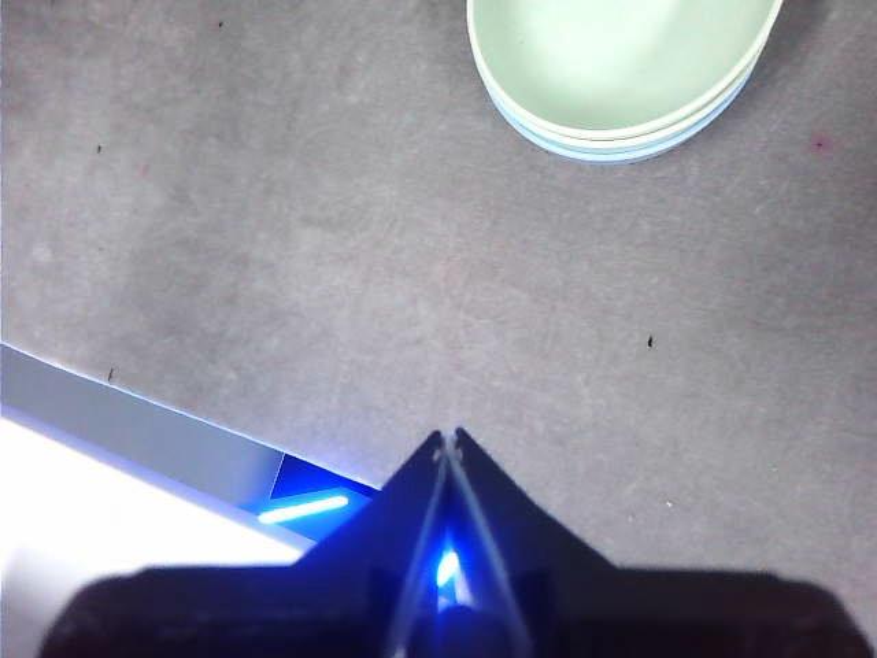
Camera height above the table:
35 cm
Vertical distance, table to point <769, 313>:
0 cm
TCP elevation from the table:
22 cm
